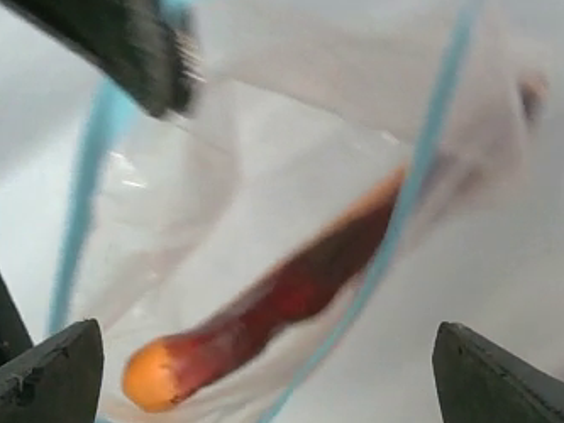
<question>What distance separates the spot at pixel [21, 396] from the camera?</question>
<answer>Approximately 9.9 cm.</answer>
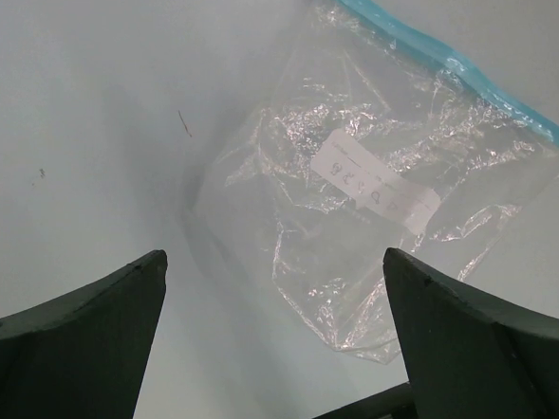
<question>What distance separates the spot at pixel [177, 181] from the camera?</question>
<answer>Approximately 33.9 cm.</answer>
